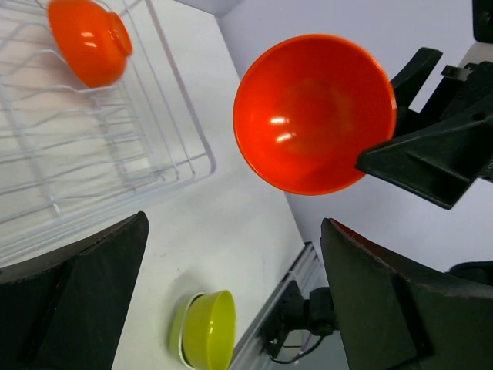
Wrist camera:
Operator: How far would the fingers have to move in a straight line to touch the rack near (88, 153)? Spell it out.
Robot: thirty-four centimetres
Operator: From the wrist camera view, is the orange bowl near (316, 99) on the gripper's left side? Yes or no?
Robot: no
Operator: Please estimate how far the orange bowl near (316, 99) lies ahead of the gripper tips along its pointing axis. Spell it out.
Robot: twelve centimetres
